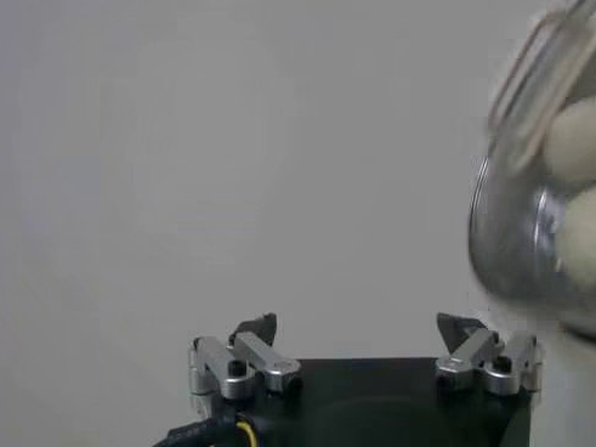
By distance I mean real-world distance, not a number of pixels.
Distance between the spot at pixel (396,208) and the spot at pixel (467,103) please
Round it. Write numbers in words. Eighteen centimetres.
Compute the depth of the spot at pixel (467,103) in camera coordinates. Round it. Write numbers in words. Fifty-five centimetres.
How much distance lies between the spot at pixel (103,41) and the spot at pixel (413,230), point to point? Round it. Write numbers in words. Fifty-four centimetres.
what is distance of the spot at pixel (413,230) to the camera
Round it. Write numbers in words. Sixty centimetres.
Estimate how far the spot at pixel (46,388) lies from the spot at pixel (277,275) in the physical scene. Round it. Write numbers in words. Forty-five centimetres.
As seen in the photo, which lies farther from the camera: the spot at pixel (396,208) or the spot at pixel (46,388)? The spot at pixel (46,388).
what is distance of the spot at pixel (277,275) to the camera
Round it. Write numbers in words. Sixty-three centimetres.
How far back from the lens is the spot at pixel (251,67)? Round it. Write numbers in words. Fifty-nine centimetres.
